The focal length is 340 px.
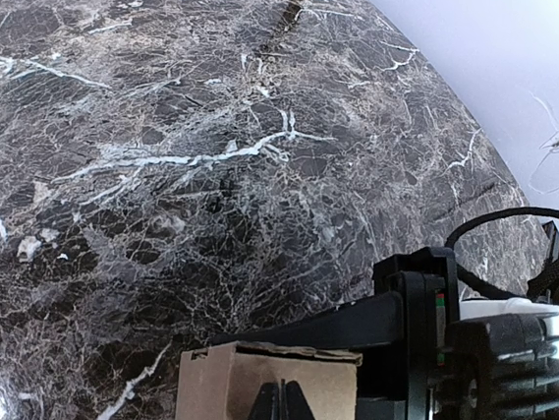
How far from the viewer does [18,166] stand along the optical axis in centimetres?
16.8

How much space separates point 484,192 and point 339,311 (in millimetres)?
381

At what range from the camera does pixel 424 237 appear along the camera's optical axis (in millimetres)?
298

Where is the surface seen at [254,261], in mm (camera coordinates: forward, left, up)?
(214, 16, -33)

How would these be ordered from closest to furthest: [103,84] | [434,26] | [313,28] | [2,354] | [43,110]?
[2,354] < [43,110] < [103,84] < [313,28] < [434,26]

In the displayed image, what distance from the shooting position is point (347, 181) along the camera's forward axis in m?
0.28

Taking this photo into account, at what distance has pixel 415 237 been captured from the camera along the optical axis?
0.29 meters

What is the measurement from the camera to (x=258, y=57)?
30.6cm

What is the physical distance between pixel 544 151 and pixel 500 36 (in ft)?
0.72

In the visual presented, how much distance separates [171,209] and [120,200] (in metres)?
0.03

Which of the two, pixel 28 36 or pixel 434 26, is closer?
pixel 28 36

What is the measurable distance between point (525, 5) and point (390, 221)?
49.4cm

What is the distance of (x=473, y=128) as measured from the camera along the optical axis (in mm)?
472

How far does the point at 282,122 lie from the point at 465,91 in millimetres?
462

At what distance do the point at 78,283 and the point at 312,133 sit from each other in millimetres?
219

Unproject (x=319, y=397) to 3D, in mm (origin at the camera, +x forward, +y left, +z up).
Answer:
(100, -14, -62)

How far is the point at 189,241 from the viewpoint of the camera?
200mm

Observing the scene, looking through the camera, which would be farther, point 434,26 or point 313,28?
point 434,26

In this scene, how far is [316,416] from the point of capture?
9.6 centimetres

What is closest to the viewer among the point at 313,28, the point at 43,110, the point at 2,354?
the point at 2,354

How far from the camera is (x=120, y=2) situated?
26.5 centimetres

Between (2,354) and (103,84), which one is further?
(103,84)

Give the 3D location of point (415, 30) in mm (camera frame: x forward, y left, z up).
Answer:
(562, -267, 351)
